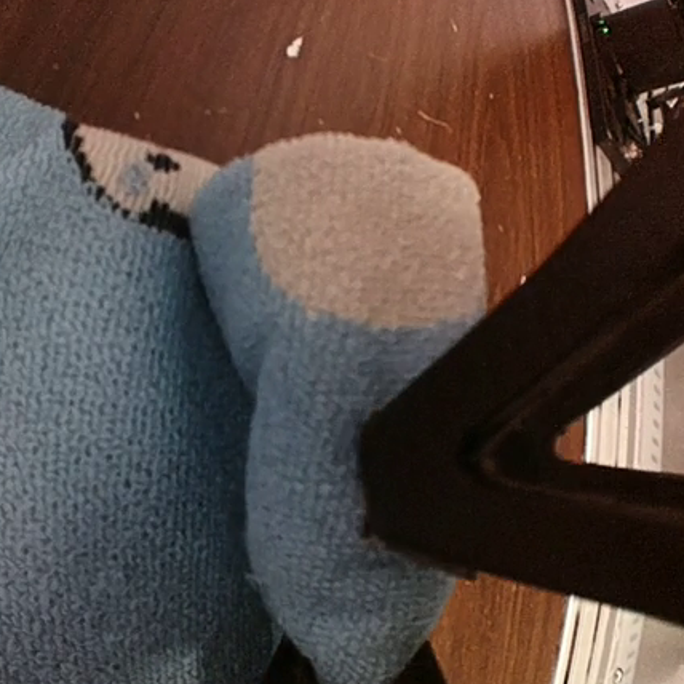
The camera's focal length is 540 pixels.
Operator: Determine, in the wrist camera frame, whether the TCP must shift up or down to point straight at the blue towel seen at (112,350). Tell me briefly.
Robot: Head up to aim at the blue towel.
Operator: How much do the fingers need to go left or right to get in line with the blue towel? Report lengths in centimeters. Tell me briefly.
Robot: For the blue towel: 3.5 cm to the left.
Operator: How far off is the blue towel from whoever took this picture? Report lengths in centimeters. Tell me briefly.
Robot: It's about 7.3 cm away.
